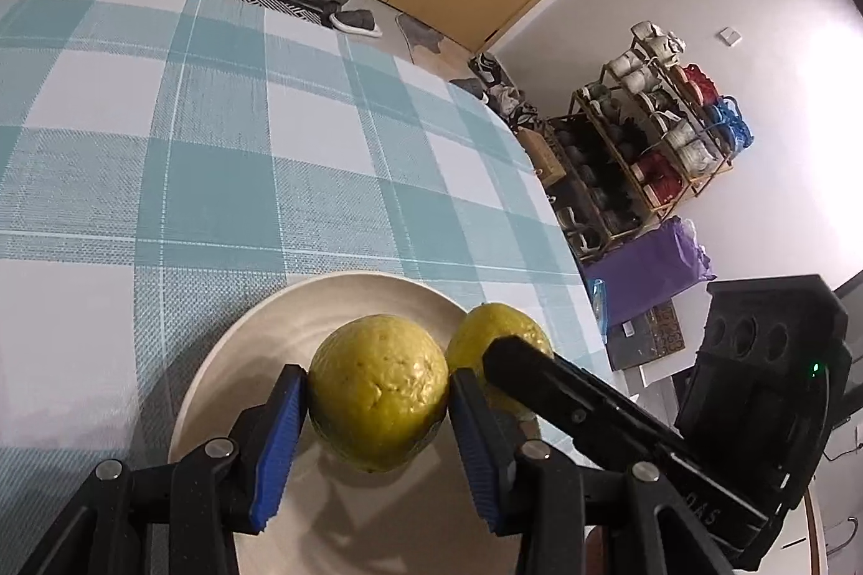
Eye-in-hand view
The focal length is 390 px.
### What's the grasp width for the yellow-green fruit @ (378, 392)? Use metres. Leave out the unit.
0.047

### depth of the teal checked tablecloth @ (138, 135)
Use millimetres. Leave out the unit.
162

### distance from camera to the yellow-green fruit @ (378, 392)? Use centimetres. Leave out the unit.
10.4

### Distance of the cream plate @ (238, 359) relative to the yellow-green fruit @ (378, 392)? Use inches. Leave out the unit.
2.4

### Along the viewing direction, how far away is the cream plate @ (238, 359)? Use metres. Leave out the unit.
0.134

